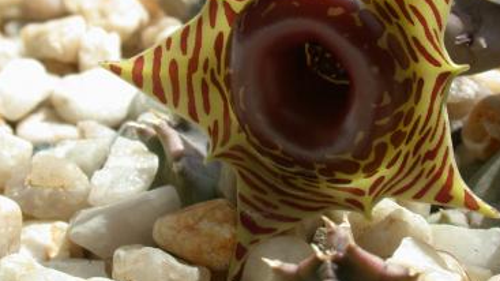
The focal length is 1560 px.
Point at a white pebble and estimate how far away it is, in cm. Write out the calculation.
Pixel: (121, 221)
Edges: (72, 240), (179, 198)
Apparent span = sqrt((179 - 72)^2 + (240 - 198)^2) = 115 px
True span ≈ 1.4 cm
Depth = focal length * true span / apparent span = 1560 * 1.4 / 115 = 19.0 cm
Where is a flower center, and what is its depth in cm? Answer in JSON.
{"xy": [307, 70], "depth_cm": 17.5}
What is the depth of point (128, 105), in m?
0.223
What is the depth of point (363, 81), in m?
0.164
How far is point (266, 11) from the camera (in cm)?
16.6
